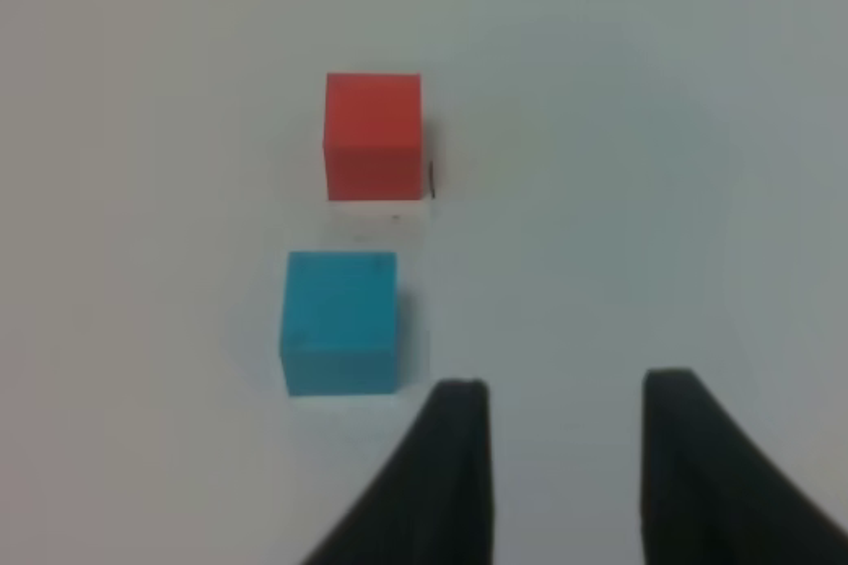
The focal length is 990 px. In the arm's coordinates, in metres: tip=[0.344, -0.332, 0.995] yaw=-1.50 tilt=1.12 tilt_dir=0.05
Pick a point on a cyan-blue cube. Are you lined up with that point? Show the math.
Cyan-blue cube: pixel (339, 323)
Spot straight below the gripper: below the picture
Gap right in the picture ~ -0.052 m
Gap up in the picture ~ 0.141 m
Picture right, in the arm's axes = (cos(yaw), sin(yaw)) = (cos(-1.50), sin(-1.50)) = (0.071, -0.997)
Picture up, in the arm's axes = (-sin(yaw), cos(yaw)) = (0.997, 0.071)
Move = gap right * picture right + gap up * picture up = -0.052 * (0.071, -0.997) + 0.141 * (0.997, 0.071) = (0.137, 0.062) m
New position = tip + move = (0.344, -0.332) + (0.137, 0.062) = (0.481, -0.270) m
Distance to move = sqrt(0.137**2 + 0.062**2) = 0.150 m
Lined up (within 0.02 m)? 0.150 >= 0.02, so no
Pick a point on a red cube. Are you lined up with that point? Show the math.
Red cube: pixel (371, 129)
Spot straight below the gripper: below the picture
Gap right in the picture ~ -0.048 m
Gap up in the picture ~ 0.230 m
Picture right, in the arm's axes = (cos(yaw), sin(yaw)) = (cos(-1.50), sin(-1.50)) = (0.071, -0.997)
Picture up, in the arm's axes = (-sin(yaw), cos(yaw)) = (0.997, 0.071)
Move = gap right * picture right + gap up * picture up = -0.048 * (0.071, -0.997) + 0.230 * (0.997, 0.071) = (0.226, 0.064) m
New position = tip + move = (0.344, -0.332) + (0.226, 0.064) = (0.570, -0.268) m
Distance to move = sqrt(0.226**2 + 0.064**2) = 0.235 m
Lined up (within 0.02 m)? 0.235 >= 0.02, so no
